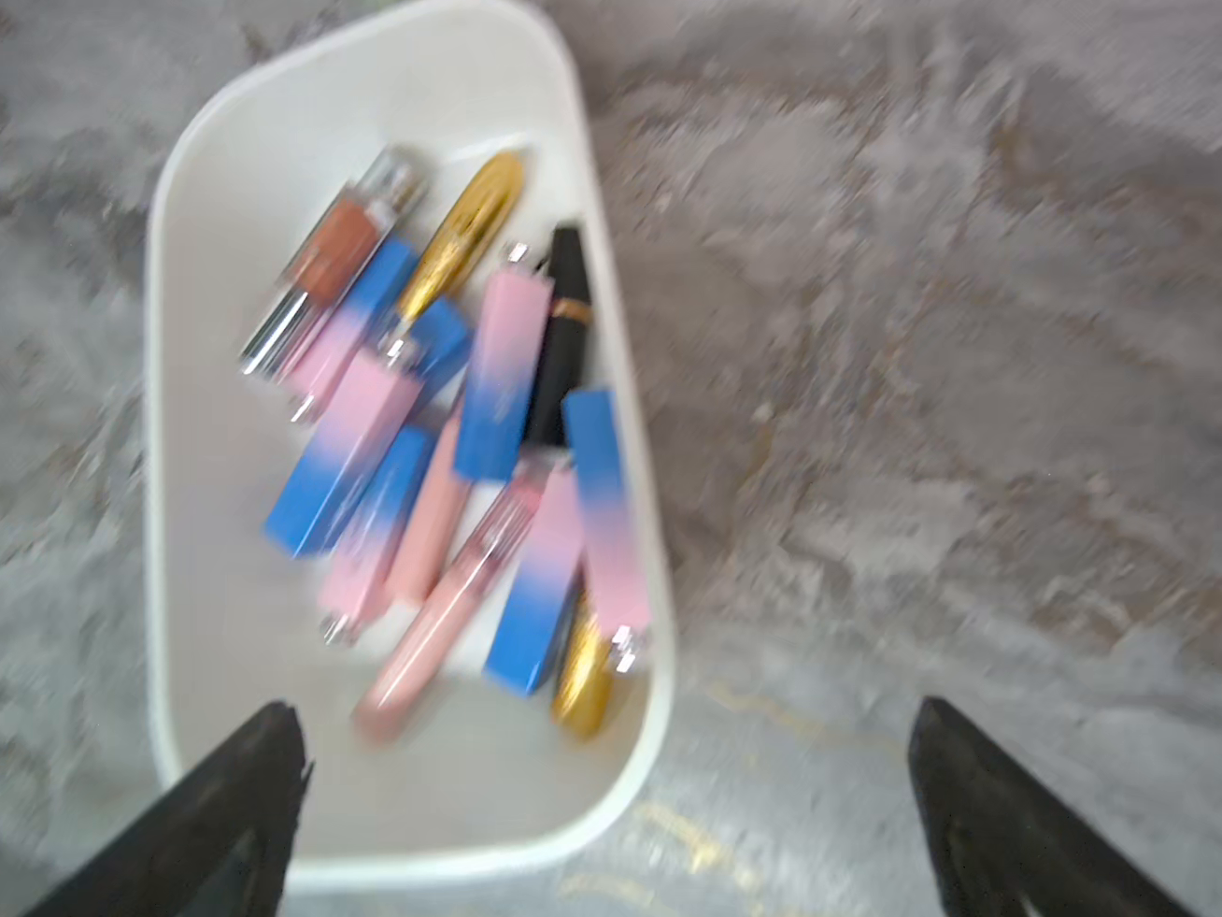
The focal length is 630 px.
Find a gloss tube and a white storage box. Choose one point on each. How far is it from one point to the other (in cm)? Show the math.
Gloss tube: at (356, 600), depth ≈ 23.7 cm
White storage box: at (449, 78), depth ≈ 24.1 cm
Difference across the image ≈ 18.8 cm
Depth difference = 24.1 - 23.7 = 0.4 cm
Straight-line distance = √(difference across the image² + depth difference²) = √(18.8² + 0.4²) = 18.8 cm
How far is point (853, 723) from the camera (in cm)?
20.3
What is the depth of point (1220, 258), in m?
0.20
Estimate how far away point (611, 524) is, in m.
0.20
